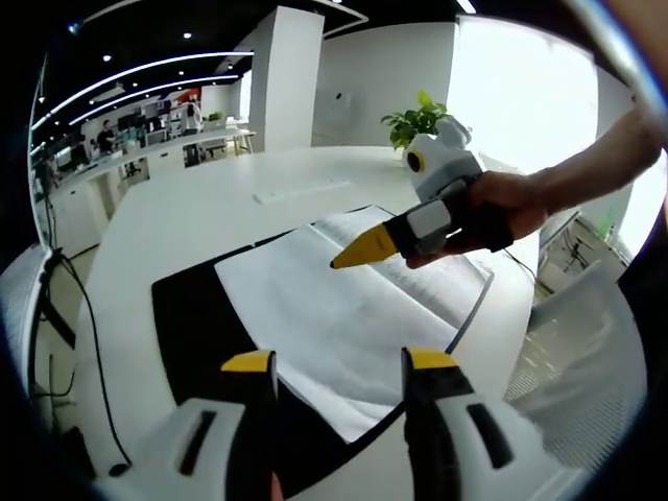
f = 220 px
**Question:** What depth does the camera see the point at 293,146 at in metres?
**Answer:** About 2.820 meters.

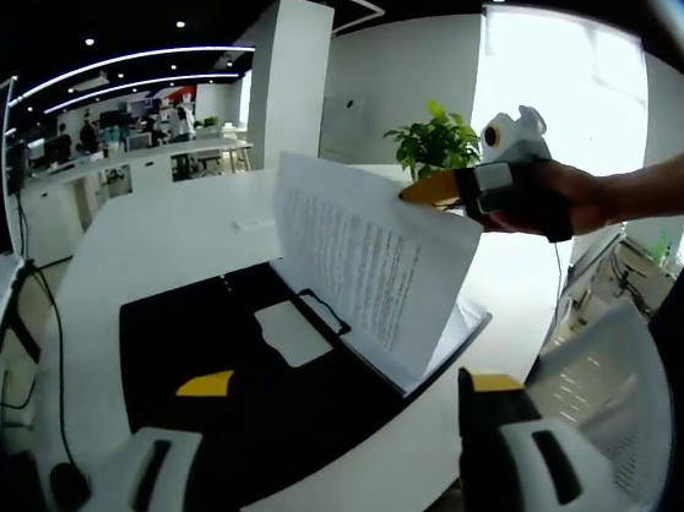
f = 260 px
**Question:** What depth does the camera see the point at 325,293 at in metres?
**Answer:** About 0.335 meters.

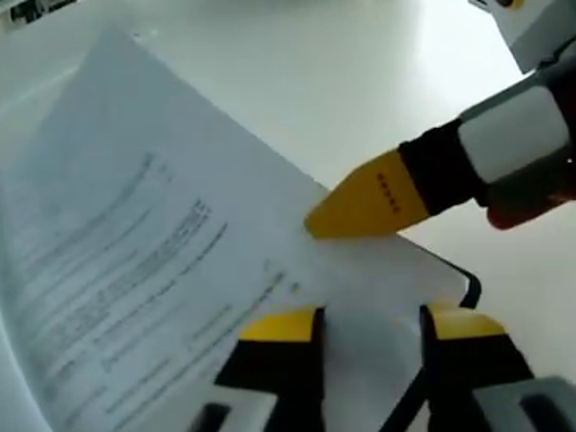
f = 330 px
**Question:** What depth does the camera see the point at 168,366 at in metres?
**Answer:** About 0.119 meters.

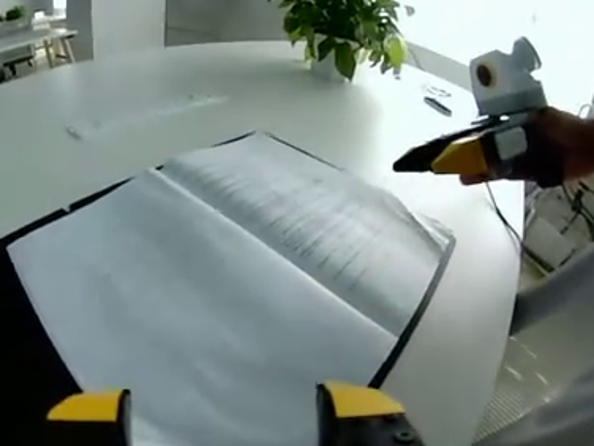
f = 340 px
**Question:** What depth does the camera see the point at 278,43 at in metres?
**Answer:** About 1.378 meters.

